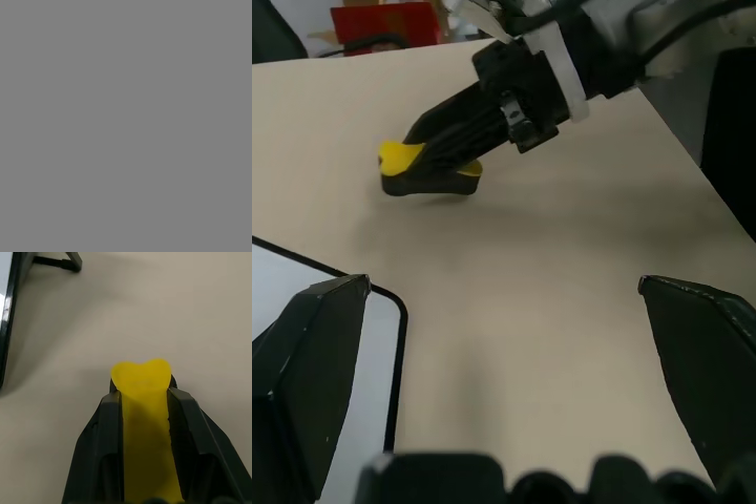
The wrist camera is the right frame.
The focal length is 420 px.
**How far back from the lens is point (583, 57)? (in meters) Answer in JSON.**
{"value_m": 0.21}

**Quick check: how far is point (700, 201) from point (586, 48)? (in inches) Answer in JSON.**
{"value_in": 5}

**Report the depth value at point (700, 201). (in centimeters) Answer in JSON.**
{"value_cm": 29}

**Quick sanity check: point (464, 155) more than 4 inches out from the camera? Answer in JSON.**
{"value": true}

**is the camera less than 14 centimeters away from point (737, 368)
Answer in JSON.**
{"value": true}

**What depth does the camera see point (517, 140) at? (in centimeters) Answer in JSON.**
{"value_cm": 23}

